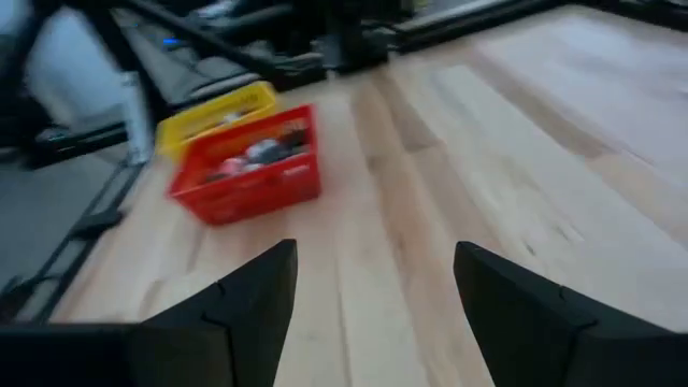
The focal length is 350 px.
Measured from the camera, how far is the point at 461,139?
1.217 ft

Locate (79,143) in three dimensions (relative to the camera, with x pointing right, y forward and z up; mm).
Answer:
(-493, 641, 97)

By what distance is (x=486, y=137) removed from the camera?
36.3cm

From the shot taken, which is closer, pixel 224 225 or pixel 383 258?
pixel 383 258

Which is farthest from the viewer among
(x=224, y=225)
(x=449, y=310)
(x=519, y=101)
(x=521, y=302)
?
(x=519, y=101)

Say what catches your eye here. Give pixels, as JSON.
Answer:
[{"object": "red tray", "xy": [249, 170]}]

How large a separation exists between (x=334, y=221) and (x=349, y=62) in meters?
0.370

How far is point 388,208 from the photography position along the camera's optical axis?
0.319 m

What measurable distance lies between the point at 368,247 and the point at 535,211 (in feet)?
0.442

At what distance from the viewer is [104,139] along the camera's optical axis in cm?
64.3

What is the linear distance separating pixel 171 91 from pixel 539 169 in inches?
23.23

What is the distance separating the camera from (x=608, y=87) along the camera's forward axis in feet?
1.222

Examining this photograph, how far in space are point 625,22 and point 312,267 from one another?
552 mm

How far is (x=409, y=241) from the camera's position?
282 mm

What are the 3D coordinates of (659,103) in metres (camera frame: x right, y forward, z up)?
(0.300, 0.331, 0.088)

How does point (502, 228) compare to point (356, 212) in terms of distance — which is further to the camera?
point (356, 212)

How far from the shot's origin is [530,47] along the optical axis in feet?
1.631

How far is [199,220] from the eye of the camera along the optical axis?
37.8 cm
